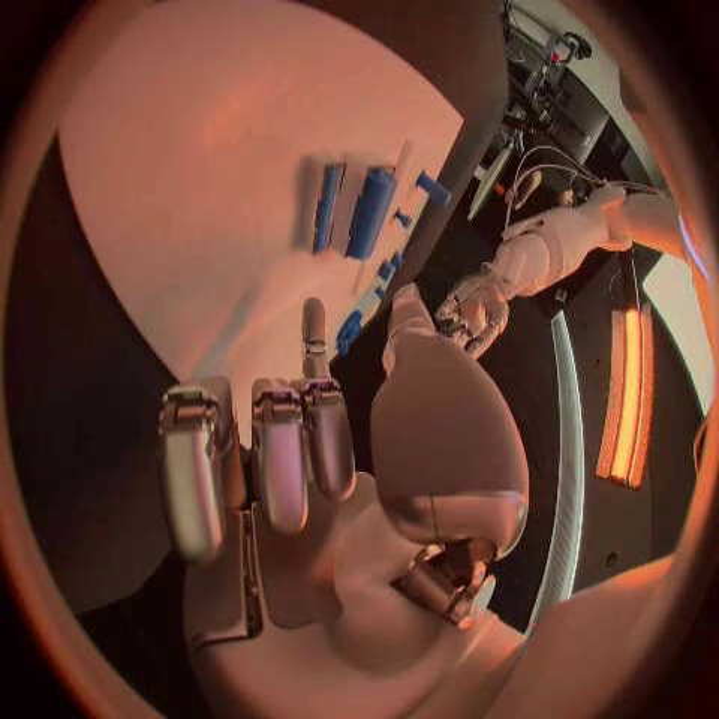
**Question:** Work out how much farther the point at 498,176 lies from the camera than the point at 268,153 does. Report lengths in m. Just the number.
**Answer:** 0.92

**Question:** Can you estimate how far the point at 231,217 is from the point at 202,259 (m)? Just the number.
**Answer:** 0.02

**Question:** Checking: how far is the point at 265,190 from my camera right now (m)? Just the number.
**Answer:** 0.09

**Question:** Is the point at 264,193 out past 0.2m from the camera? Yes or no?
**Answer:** no

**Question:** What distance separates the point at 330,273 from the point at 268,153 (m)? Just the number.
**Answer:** 0.13

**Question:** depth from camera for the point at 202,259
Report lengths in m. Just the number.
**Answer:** 0.08

